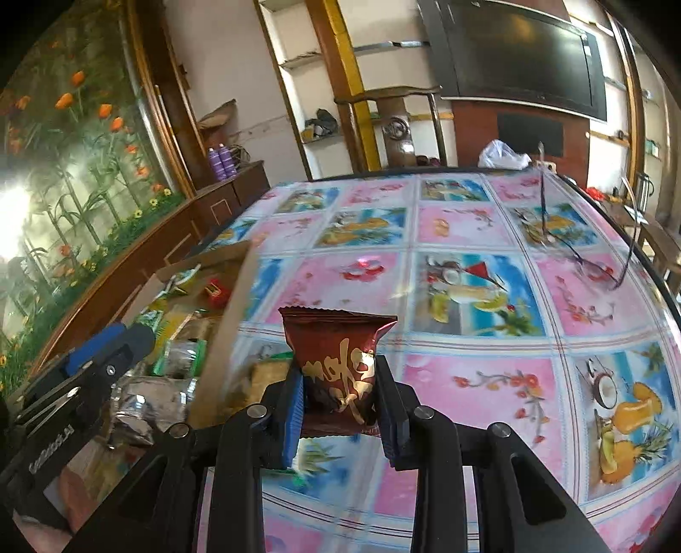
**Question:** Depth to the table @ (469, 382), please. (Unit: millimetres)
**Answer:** 166 millimetres

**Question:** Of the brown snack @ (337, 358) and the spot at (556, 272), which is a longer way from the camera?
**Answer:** the spot at (556, 272)

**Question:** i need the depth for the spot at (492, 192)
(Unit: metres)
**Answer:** 0.397 metres

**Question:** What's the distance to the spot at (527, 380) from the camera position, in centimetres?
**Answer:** 15.1 centimetres

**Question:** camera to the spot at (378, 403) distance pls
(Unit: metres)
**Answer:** 0.094 metres

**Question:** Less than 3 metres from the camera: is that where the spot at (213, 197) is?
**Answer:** yes

